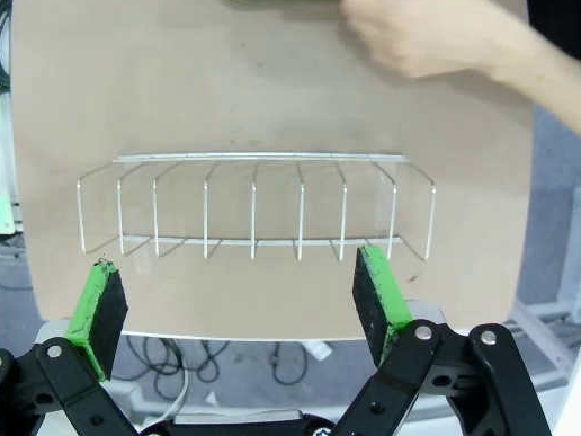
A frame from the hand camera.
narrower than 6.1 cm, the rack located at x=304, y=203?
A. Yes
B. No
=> B
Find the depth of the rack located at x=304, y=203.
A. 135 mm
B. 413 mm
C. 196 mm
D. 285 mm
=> B
